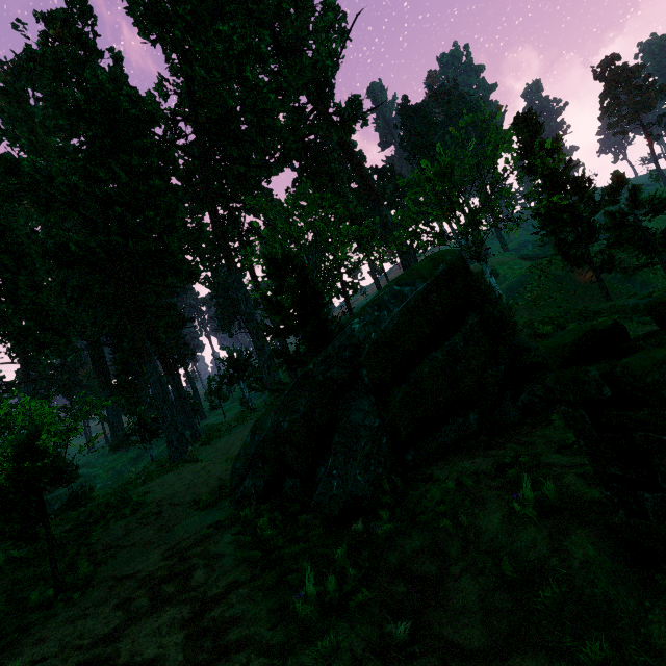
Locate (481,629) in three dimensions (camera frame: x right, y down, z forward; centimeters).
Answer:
(160, 320, 360)

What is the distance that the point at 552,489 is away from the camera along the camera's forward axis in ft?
13.3

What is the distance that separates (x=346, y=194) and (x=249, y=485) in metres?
37.0

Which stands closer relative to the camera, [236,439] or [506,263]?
[236,439]

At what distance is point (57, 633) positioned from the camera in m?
5.30

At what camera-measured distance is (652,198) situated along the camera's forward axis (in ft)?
69.5

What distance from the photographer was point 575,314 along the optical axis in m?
14.1

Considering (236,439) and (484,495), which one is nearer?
(484,495)

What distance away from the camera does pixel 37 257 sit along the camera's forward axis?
802 inches

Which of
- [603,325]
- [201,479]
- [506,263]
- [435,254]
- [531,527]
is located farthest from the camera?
[506,263]

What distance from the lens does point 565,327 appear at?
39.2 ft

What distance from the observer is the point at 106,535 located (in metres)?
10.2

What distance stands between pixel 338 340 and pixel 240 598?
4883 mm

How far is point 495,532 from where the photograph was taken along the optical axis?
443 centimetres

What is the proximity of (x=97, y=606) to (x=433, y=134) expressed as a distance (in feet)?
199

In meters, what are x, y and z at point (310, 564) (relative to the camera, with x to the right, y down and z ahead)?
(-0.34, 3.52, 5.06)

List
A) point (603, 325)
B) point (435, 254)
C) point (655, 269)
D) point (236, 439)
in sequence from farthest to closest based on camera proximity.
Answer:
point (655, 269), point (236, 439), point (435, 254), point (603, 325)

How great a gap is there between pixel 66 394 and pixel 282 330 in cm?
6811

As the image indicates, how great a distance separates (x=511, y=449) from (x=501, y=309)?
140 inches

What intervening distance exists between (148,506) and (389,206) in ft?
171

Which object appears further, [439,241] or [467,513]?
[439,241]

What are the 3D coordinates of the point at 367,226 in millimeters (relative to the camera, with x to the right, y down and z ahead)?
(3851, -11781, 36781)

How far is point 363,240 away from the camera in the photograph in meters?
38.8
